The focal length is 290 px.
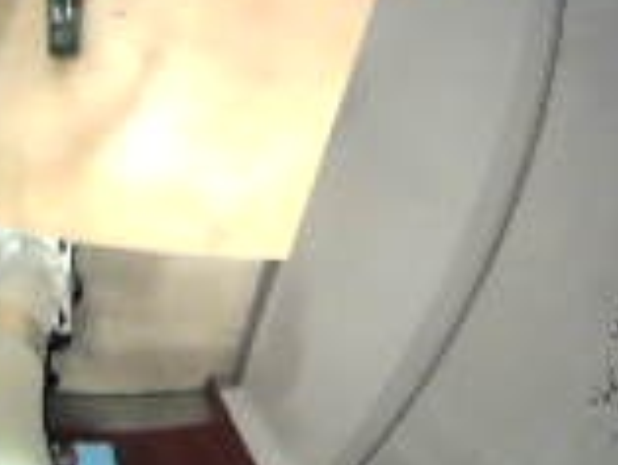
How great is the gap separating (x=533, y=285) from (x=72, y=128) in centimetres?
84.2

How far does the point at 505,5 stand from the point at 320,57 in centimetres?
68.4

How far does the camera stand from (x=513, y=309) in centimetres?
59.4

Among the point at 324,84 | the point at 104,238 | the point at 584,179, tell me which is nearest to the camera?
the point at 104,238

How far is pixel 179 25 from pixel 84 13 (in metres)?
0.104

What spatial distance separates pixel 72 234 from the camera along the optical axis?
0.296 metres

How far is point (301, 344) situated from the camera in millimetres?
1182

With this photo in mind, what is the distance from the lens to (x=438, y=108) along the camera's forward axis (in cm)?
75.2

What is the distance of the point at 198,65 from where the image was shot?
284mm

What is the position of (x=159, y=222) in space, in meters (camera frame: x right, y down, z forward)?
(-0.187, -0.007, 0.349)

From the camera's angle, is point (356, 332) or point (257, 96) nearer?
point (257, 96)

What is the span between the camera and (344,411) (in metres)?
0.982

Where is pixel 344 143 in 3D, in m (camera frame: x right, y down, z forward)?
(0.132, -0.324, 1.051)

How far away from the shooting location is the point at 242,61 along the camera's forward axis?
307 millimetres

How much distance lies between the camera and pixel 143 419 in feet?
4.101

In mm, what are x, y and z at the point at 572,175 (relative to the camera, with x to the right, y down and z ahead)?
(569, -95, 490)

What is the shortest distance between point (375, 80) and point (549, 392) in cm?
105.0

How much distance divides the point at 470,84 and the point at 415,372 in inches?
32.04

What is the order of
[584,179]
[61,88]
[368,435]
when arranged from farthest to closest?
[368,435] > [584,179] > [61,88]

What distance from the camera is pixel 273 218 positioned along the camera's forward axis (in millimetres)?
439

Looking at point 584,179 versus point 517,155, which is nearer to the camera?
point 584,179

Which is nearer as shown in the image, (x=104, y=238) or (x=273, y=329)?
(x=104, y=238)

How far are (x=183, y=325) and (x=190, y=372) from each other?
35.5cm
